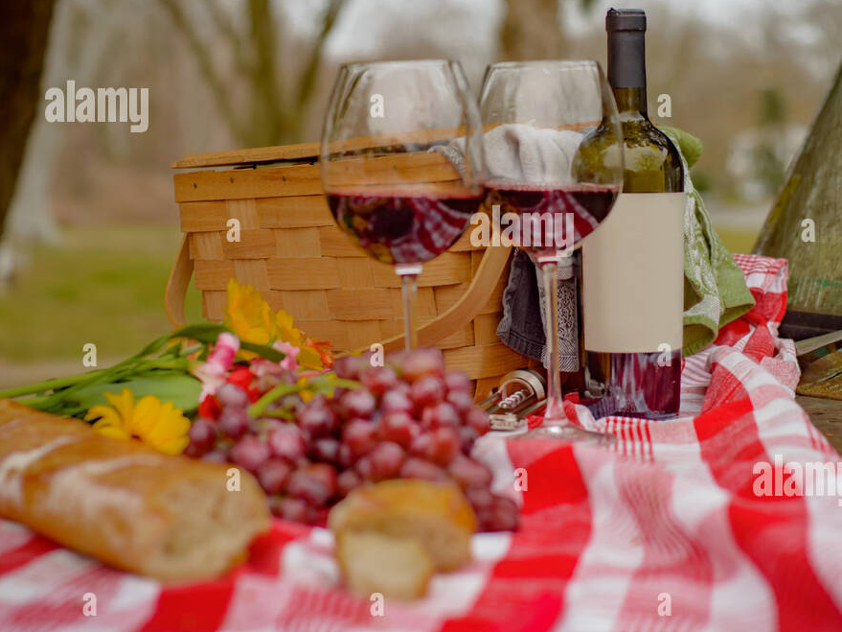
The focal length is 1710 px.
Depth comparison of the green cloth napkin at [705, 264] and the baguette loaf at [103, 490]: the farther is the green cloth napkin.
Width-wise, the wine bottle at [635, 252] comes in at 7.0 cm.
The estimated width of the wine glass at [550, 180] is 8.9 cm.
